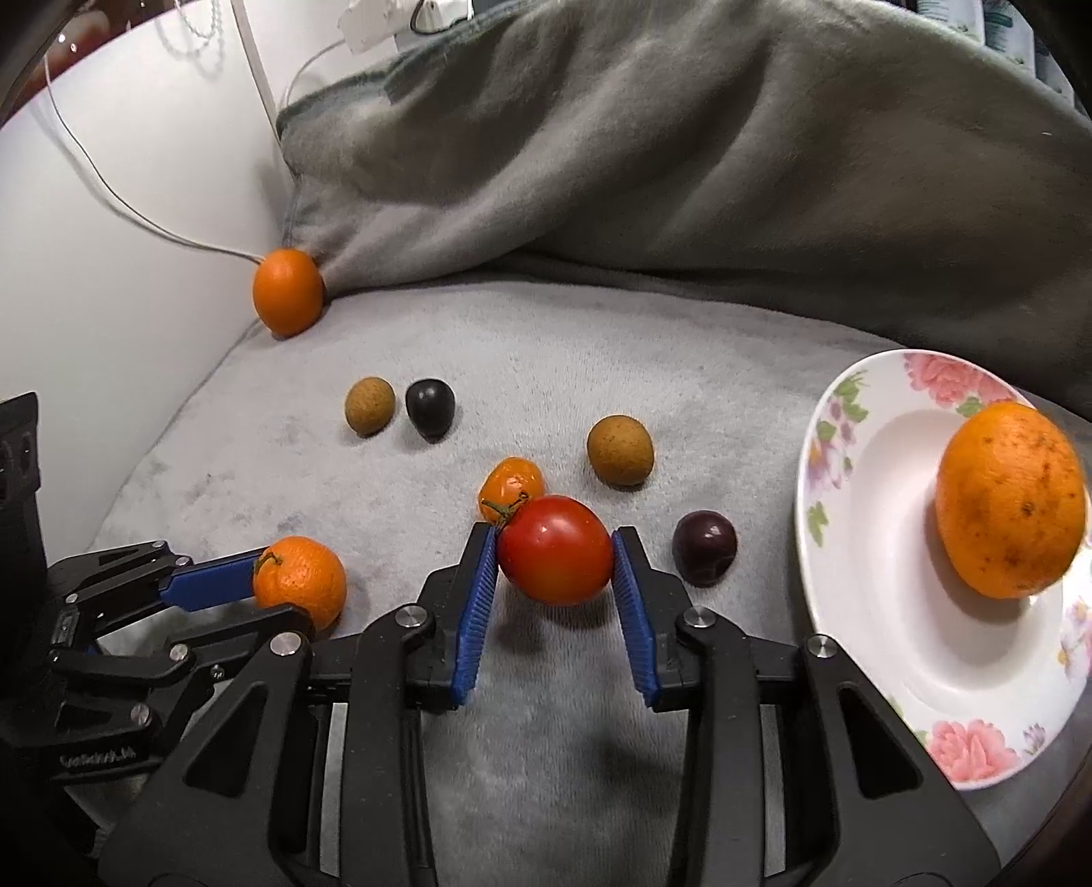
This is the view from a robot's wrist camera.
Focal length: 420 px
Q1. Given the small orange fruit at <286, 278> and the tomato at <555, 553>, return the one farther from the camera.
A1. small orange fruit

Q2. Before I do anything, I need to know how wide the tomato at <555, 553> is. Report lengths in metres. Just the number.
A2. 0.031

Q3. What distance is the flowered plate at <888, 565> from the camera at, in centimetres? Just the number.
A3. 10.7

